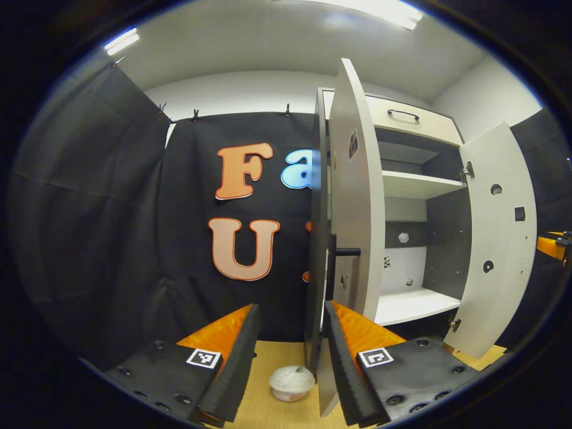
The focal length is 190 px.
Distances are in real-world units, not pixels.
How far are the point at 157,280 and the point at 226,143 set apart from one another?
868 millimetres

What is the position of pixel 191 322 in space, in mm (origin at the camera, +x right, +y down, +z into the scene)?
(-500, 640, 764)

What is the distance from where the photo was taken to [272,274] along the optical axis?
84.9 cm

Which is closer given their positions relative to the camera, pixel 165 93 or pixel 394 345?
pixel 394 345

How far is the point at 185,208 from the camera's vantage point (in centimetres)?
84.2

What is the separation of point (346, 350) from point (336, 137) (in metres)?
0.449

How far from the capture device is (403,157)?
682 mm

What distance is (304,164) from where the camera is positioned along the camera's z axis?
0.908m

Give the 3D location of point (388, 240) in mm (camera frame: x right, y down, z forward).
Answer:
(400, 115, 665)

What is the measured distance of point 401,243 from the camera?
0.672 metres

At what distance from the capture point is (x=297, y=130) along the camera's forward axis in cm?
94.8

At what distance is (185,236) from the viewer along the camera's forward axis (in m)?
0.831

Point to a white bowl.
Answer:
[291, 382]

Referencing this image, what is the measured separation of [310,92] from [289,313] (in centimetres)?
193.0

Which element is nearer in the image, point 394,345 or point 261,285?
point 394,345

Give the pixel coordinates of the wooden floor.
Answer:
(266,411)

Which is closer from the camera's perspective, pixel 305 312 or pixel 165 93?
pixel 305 312

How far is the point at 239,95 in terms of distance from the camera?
1.381 meters

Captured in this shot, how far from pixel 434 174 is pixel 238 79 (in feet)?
6.346
